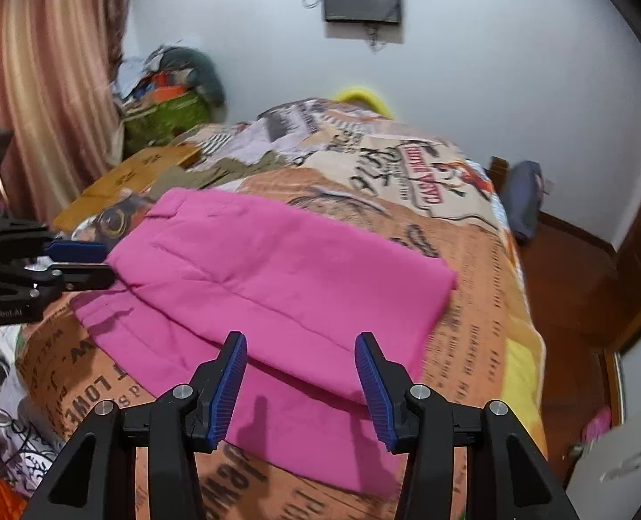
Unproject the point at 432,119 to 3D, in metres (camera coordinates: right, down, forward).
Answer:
(0.643, -0.791, 1.306)

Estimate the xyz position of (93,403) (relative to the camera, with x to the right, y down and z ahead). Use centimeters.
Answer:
(-14.2, 9.1, 11.1)

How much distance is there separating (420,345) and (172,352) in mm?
201

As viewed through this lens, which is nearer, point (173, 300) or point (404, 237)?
point (173, 300)

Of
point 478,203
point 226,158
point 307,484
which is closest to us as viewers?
point 307,484

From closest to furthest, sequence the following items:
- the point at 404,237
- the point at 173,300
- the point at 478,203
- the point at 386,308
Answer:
the point at 173,300 → the point at 386,308 → the point at 404,237 → the point at 478,203

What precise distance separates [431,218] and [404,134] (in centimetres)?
38.5

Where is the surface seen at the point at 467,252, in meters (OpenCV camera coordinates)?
(0.207, -0.013, 0.347)

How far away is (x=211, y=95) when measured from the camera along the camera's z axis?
1450 mm

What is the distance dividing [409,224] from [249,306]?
27.5 centimetres

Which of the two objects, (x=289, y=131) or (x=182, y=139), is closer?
(x=289, y=131)

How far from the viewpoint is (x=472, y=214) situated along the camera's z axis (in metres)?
0.406

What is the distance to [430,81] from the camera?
1.161 metres

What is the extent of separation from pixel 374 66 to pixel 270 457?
1.626 meters

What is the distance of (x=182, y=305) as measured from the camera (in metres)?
0.183

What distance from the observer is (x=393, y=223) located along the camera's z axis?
0.381m

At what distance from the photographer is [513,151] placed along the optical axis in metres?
1.227

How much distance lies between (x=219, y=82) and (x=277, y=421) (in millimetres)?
1889

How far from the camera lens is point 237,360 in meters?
0.096

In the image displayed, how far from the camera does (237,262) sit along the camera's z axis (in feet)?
0.740

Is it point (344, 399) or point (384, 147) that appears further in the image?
point (384, 147)

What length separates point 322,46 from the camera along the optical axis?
1192 millimetres

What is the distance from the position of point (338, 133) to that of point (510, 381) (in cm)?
67.2
